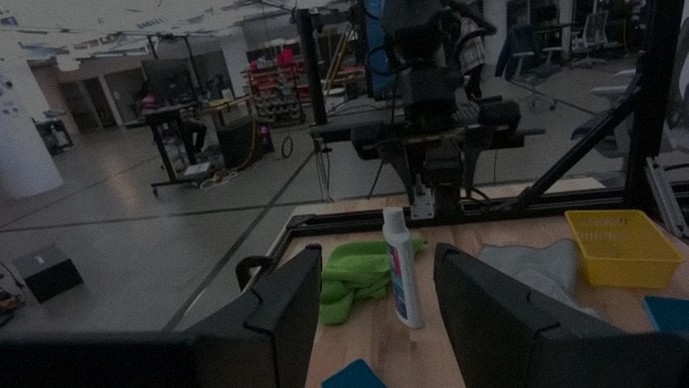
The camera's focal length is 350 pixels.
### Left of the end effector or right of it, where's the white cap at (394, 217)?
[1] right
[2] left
[1]

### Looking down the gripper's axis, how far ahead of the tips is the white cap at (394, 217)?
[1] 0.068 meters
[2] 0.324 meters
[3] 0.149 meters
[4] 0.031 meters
[2]

